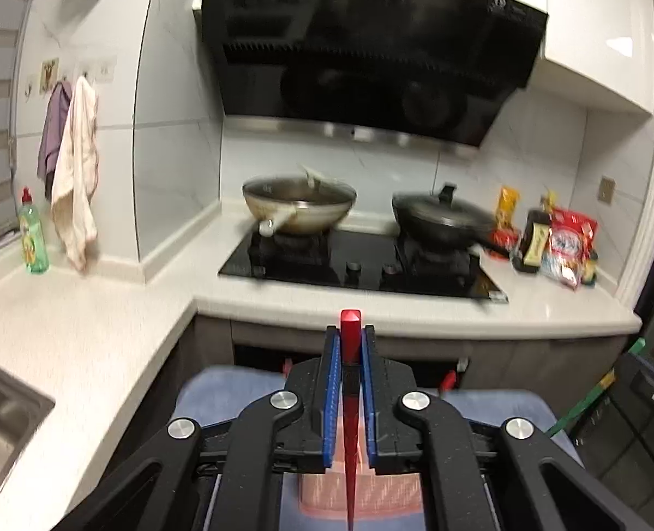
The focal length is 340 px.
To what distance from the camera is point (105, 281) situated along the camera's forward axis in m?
0.69

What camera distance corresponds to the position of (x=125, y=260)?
0.69 m

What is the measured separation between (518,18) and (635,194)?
731 mm

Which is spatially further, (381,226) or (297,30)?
(381,226)

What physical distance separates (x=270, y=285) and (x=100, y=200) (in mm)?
457

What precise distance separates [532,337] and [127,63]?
114.2 cm

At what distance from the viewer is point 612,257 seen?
0.89 m

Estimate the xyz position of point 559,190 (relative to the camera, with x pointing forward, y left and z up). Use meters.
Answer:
(1.151, -0.986, 0.309)

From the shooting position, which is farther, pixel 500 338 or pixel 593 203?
pixel 593 203

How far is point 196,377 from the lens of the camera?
56.3 cm

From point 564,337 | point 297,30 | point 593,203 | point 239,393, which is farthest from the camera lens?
point 593,203

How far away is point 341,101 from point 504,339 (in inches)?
33.06

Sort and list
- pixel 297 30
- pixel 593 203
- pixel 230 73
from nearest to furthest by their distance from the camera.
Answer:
pixel 297 30 < pixel 230 73 < pixel 593 203

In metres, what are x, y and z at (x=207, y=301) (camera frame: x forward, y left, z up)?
(0.707, 0.265, -0.080)

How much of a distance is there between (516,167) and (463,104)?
409 millimetres

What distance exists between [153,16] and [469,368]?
1128 millimetres

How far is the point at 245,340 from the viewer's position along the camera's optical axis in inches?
29.92

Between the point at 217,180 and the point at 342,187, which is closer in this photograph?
the point at 342,187

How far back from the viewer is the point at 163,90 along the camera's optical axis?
2.106ft

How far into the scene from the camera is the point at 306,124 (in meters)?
1.04

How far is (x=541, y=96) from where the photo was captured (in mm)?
995

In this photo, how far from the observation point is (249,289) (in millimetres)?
760

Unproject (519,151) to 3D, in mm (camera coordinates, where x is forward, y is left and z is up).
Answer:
(1100, -745, 439)
